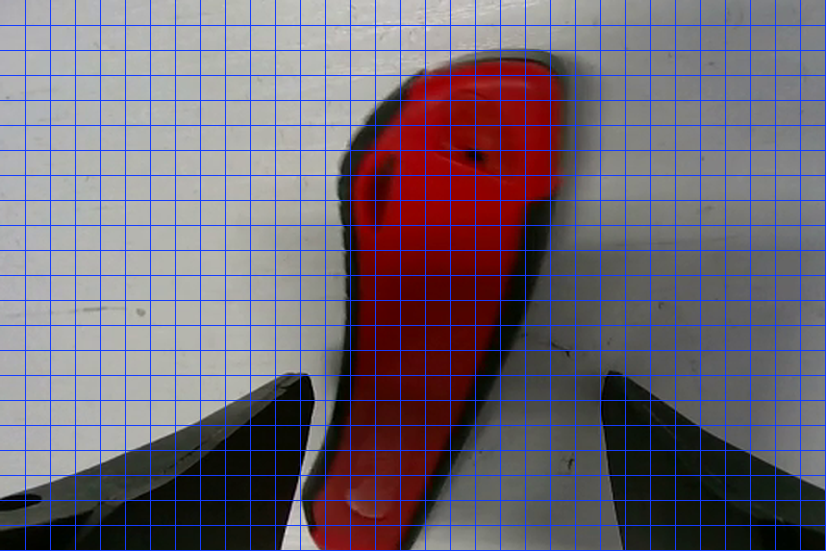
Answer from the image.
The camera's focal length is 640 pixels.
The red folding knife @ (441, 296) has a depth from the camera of twelve centimetres.
